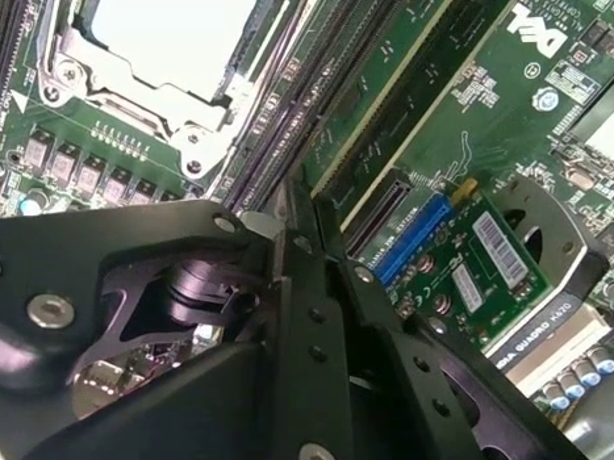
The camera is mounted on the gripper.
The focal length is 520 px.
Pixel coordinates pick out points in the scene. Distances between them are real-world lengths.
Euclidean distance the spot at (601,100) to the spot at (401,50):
7.5 cm
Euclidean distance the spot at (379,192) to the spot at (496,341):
7.2 cm
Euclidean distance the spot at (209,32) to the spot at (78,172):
7.5 cm
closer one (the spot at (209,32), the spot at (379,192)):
the spot at (209,32)
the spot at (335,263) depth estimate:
13.5 cm
